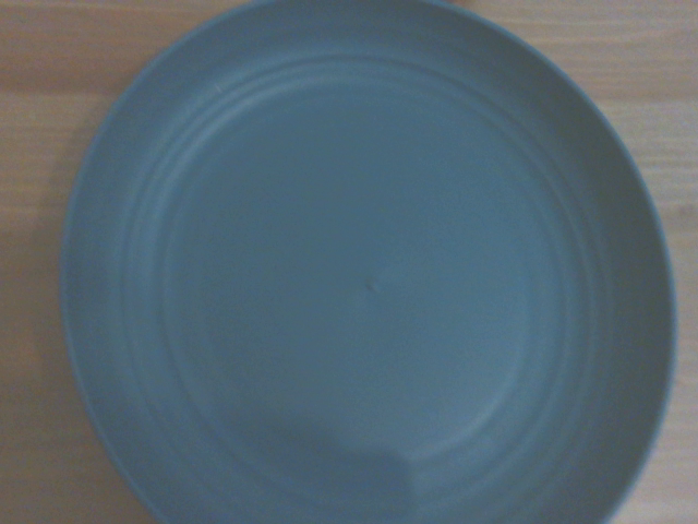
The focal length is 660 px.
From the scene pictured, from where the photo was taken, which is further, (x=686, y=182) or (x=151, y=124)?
(x=686, y=182)

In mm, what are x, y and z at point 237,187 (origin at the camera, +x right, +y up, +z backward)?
(-38, 29, -231)

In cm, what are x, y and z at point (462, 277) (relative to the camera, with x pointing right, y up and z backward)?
(4.2, -0.3, -23.6)

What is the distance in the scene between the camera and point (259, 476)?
211 mm

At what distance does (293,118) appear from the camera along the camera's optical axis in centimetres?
23.9

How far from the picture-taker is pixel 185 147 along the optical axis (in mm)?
229

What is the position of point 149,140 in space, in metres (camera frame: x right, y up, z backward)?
(-0.066, 0.044, -0.225)

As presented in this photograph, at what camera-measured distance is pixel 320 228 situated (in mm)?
232

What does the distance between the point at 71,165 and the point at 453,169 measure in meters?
0.135

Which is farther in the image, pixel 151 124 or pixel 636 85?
pixel 636 85

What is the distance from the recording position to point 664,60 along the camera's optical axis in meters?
0.275

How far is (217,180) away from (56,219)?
0.055 m

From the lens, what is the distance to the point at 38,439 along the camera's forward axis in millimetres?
209

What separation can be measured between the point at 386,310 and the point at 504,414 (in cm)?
5.3

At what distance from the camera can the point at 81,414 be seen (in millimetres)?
213

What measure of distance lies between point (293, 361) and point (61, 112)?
0.120 m

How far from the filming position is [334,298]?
0.746 ft

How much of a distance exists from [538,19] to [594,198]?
0.081 m

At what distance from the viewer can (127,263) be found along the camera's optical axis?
0.218 metres

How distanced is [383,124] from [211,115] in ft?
0.204
